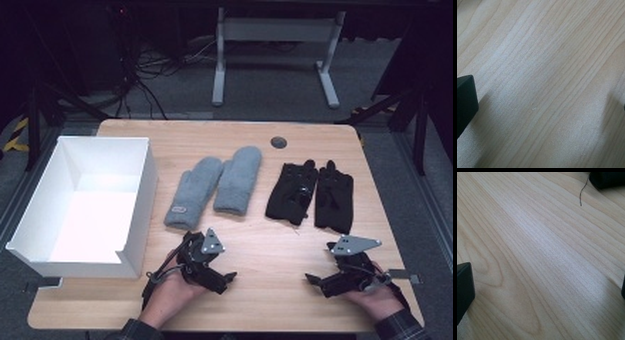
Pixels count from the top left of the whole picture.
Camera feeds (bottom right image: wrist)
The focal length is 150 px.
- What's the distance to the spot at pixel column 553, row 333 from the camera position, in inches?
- roughly 3.4 in
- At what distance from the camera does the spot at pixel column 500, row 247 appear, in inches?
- roughly 4.3 in
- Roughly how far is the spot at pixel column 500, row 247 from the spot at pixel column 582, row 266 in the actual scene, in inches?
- roughly 2.3 in
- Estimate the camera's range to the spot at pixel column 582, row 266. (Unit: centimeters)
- roughly 10.5 cm
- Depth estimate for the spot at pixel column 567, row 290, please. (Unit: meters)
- roughly 0.097 m
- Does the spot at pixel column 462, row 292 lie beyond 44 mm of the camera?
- yes
